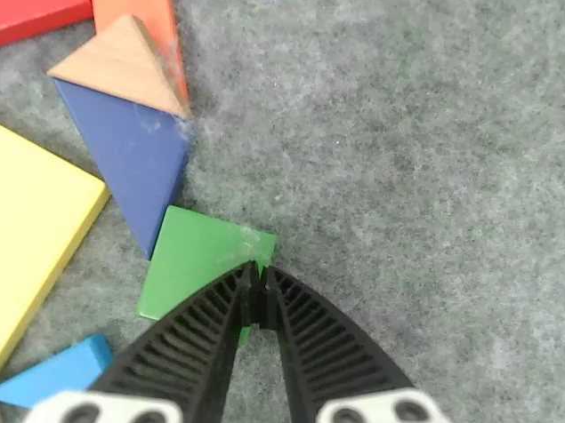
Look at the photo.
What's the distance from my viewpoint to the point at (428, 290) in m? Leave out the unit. 0.143
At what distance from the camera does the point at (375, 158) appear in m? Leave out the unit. 0.141
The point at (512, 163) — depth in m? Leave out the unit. 0.144
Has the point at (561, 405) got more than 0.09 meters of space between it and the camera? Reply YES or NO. YES
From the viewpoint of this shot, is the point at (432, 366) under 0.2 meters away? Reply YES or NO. YES
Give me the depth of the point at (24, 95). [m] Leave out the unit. 0.137
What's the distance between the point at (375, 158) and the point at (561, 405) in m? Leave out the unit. 0.111
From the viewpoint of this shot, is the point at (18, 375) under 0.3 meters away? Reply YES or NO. YES
